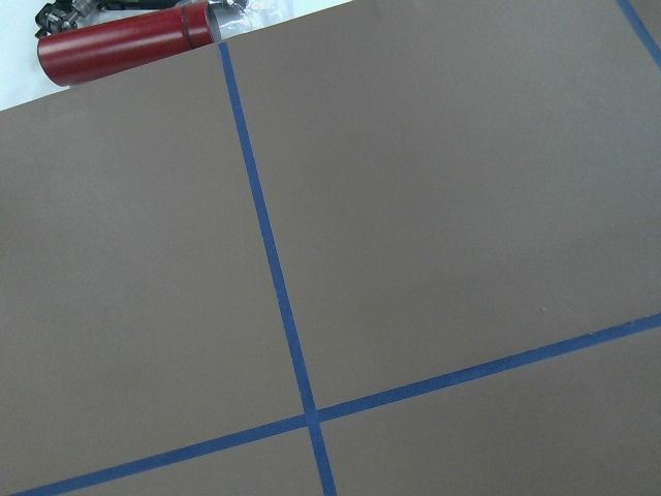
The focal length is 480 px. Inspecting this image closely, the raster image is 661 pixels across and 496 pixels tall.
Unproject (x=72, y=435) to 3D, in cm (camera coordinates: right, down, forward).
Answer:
(-22.1, 15.8, 41.0)

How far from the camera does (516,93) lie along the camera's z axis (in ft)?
1.49

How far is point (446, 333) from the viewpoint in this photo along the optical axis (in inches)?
15.63

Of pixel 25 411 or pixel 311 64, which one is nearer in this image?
pixel 25 411

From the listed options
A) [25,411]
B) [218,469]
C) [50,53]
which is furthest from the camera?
[50,53]

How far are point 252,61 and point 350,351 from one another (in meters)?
0.32

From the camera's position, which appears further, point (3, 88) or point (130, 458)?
point (3, 88)

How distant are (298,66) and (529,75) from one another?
0.23 metres

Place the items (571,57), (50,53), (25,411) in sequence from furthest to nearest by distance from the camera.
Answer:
(50,53) → (571,57) → (25,411)

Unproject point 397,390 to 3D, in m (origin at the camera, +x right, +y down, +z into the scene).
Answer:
(0.053, 0.113, 0.389)

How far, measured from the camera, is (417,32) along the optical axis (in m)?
0.49

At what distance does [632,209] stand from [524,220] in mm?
90

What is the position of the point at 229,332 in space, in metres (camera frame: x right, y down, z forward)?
(-0.089, 0.071, 0.420)

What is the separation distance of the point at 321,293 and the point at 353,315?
1.34 inches

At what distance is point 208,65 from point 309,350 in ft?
1.05

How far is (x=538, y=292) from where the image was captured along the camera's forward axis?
0.40m

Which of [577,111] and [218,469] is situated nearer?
[218,469]

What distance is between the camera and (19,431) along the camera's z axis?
0.42 m

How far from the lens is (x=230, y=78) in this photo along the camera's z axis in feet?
1.64

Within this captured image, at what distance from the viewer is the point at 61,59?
534 millimetres

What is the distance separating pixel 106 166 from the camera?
1.597 feet

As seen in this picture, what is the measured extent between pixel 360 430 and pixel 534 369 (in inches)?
5.74

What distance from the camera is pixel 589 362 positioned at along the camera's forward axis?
37.7 cm
